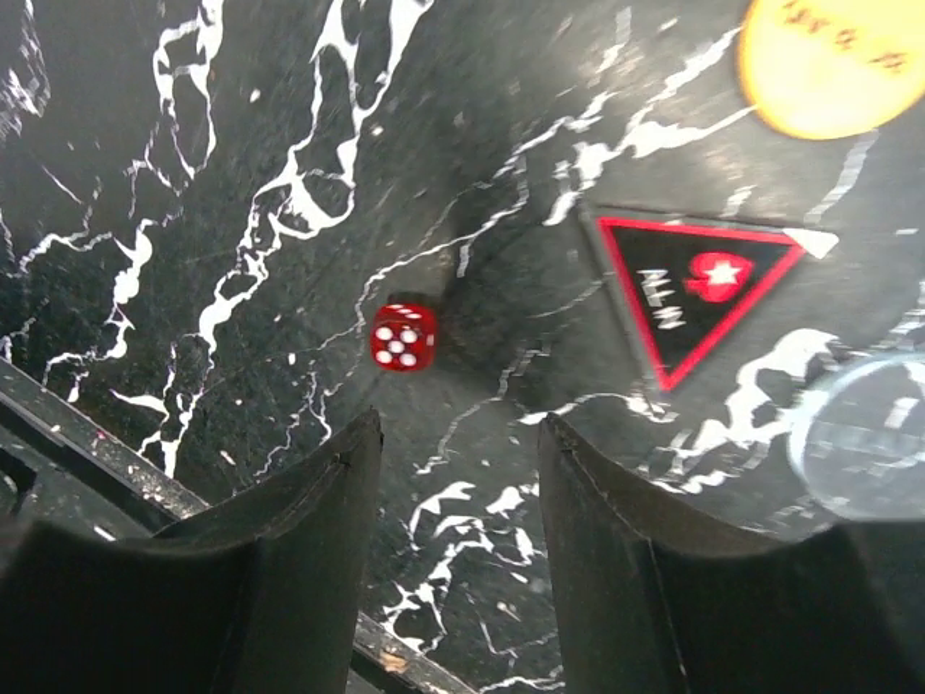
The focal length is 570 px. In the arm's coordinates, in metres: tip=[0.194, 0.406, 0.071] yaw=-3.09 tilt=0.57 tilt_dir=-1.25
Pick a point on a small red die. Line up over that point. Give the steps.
Small red die: at (402, 339)
Spot straight below the gripper: (481, 369)
Gap right in the picture: about -0.021 m
Gap up in the picture: about 0.015 m
Picture right, in the arm's axes = (cos(yaw), sin(yaw)) = (cos(-3.09), sin(-3.09)) = (-0.999, -0.052)
Picture up, in the arm's axes = (-sin(yaw), cos(yaw)) = (0.052, -0.999)
Move = gap right * picture right + gap up * picture up = -0.021 * (-0.999, -0.052) + 0.015 * (0.052, -0.999) = (0.022, -0.014) m
New position = tip + move = (0.194, 0.406) + (0.022, -0.014) = (0.216, 0.392) m
Distance to move = sqrt(0.022^2 + (-0.014)^2) = 0.026 m
Lined up before the move (within 0.02 m)? 0.026 >= 0.02, so no
